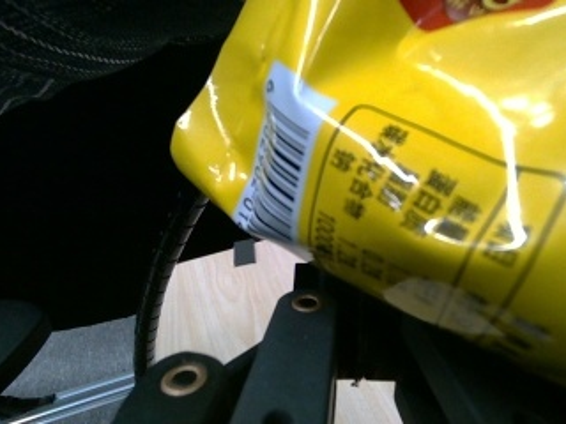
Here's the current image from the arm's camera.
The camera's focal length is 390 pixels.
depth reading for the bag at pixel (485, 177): 0.048 m
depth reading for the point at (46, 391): 1.137 m
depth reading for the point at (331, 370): 0.060 m
